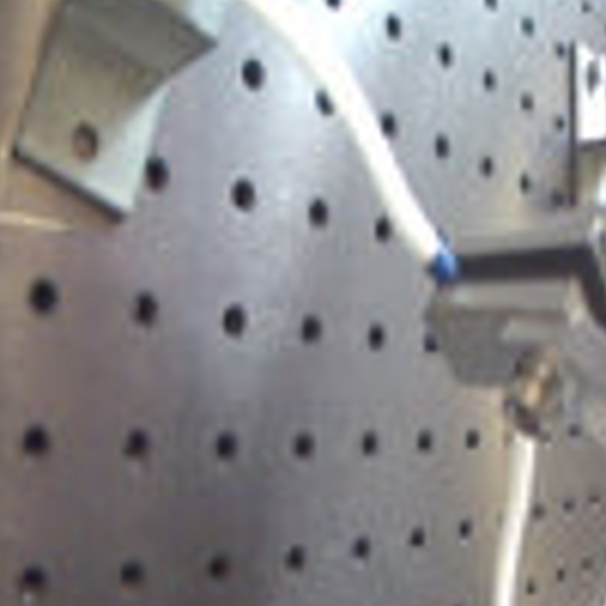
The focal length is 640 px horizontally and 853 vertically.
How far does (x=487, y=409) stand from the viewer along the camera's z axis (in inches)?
8.65

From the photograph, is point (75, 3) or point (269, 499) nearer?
point (75, 3)

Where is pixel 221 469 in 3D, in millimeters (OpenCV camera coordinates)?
(-21, 31, 158)

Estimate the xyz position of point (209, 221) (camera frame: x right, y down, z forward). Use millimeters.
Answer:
(-23, -15, 155)

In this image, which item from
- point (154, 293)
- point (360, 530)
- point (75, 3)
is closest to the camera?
point (75, 3)

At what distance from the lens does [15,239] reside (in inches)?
4.99

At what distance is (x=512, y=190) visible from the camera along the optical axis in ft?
0.743

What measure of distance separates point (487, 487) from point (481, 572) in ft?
0.081

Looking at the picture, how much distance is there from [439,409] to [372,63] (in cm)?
8.6

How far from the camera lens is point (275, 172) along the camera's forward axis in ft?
0.543

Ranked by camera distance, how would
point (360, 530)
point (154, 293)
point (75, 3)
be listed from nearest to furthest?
point (75, 3), point (154, 293), point (360, 530)

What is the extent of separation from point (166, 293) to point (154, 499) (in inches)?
1.46

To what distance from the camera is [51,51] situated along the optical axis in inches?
4.99

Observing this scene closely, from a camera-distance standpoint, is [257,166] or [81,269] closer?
[81,269]

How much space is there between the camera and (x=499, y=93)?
22.1 centimetres

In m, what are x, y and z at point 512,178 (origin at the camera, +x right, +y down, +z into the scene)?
(0.077, -0.035, 0.226)

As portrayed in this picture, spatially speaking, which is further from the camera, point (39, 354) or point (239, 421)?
point (239, 421)

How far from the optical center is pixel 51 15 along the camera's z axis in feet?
0.424

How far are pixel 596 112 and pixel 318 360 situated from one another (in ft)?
0.559

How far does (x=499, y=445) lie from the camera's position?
0.225m

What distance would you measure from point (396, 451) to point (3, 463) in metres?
0.116

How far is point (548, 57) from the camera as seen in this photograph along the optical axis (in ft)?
0.793

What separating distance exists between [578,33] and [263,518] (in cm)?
21.0
